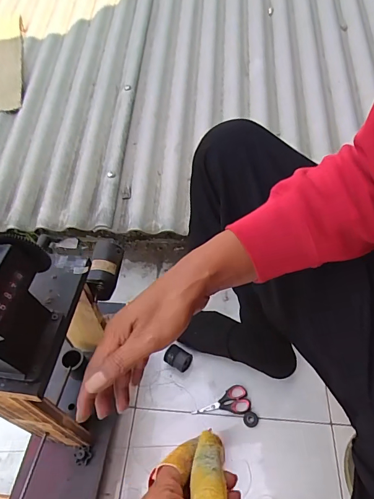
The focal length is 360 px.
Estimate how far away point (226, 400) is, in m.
0.74
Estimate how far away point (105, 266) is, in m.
0.62
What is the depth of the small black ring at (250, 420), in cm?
72.7
